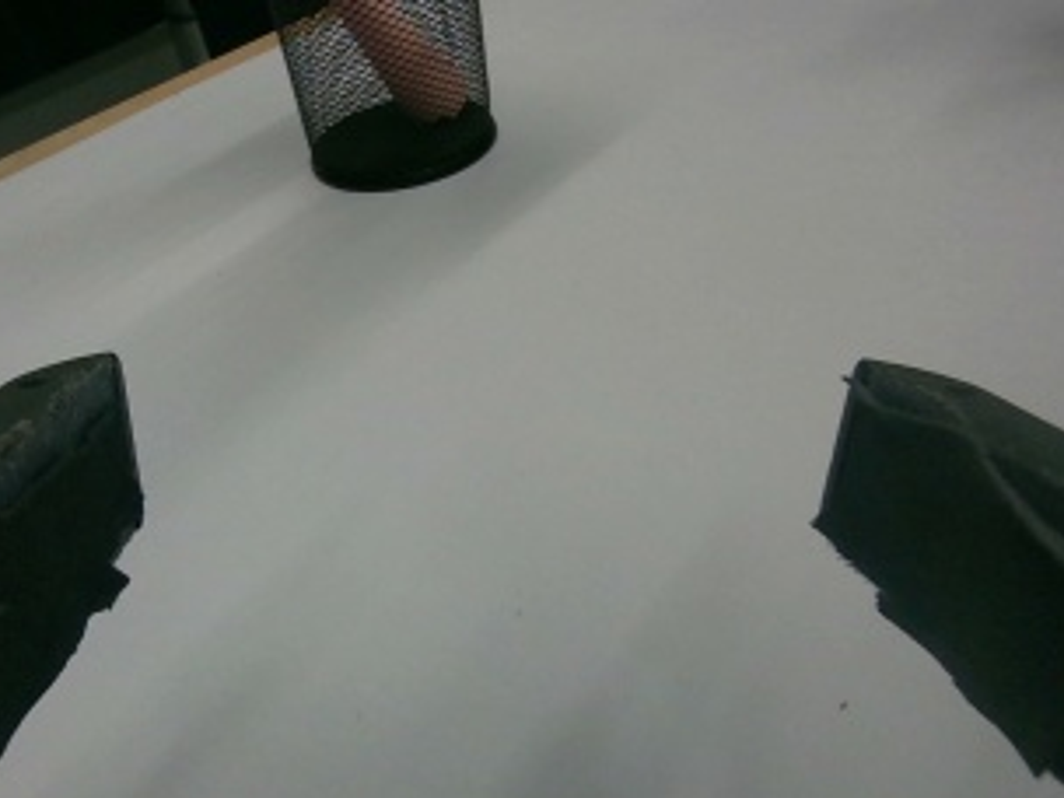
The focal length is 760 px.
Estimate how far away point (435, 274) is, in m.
0.260
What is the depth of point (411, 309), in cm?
24.7
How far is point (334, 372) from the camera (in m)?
0.229
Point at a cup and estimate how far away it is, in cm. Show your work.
Location: (386, 92)
Edges: (297, 100), (484, 76)
Size in pixels = √((484 - 297)² + (100 - 76)²) = 189 px
Physical size ≈ 7.6 cm
Depth = focal length × physical size / size in pixels = 760 × 7.6 / 189 = 30.6 cm
